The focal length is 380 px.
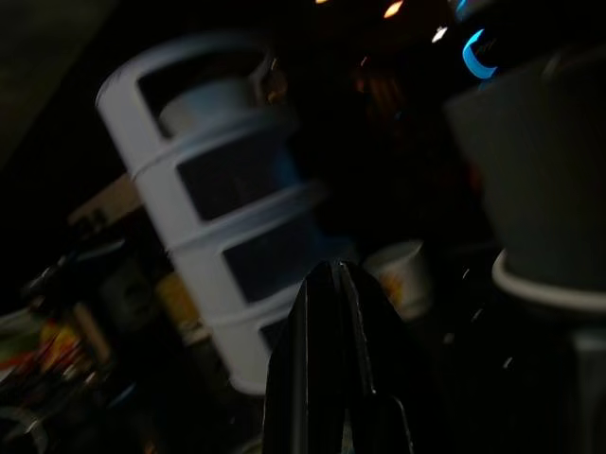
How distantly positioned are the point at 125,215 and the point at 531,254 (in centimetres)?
84.2

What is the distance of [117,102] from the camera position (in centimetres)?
44.5

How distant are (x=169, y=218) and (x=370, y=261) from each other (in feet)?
0.901

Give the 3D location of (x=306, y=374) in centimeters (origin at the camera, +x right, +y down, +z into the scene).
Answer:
(0.1, 2.8, 6.8)

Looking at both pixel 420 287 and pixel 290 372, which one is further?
pixel 420 287

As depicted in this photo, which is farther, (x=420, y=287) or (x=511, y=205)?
(x=420, y=287)

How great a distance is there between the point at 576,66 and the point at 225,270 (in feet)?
1.214

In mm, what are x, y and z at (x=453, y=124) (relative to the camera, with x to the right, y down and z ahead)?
(151, -95, 386)

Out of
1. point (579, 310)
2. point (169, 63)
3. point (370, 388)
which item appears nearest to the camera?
point (370, 388)

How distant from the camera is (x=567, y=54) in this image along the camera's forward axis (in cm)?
30.1

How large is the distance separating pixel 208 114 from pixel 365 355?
0.412 meters

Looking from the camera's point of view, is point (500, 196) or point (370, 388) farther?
point (500, 196)

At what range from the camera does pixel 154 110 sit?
434mm

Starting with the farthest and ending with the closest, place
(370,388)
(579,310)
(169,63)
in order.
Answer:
(169,63), (579,310), (370,388)

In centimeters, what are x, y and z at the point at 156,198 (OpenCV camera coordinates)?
(-17.2, -2.4, 45.5)

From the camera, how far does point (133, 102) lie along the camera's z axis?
437 mm

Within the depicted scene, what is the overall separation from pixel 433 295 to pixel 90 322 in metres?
0.599

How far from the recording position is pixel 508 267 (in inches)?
15.81

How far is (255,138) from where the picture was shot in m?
0.450

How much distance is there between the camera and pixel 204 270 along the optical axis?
446 mm

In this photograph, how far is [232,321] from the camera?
1.457 feet

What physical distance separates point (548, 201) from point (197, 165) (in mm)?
348

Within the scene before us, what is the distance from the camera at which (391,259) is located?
522 mm
